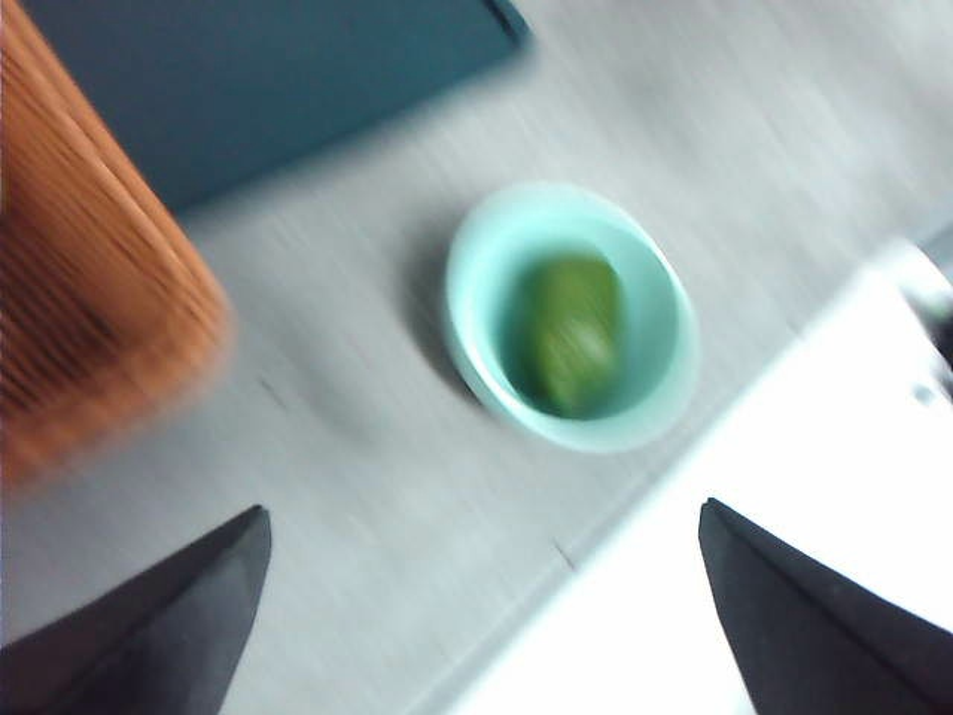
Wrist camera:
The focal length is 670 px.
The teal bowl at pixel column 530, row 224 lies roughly 0.233 m from the fingertips.
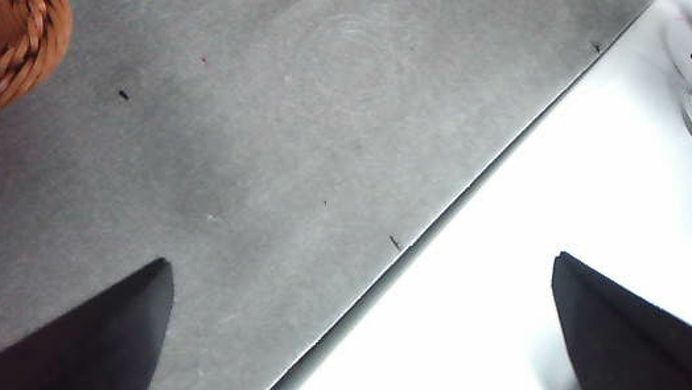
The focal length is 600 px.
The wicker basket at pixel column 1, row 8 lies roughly 0.193 m from the fingertips.
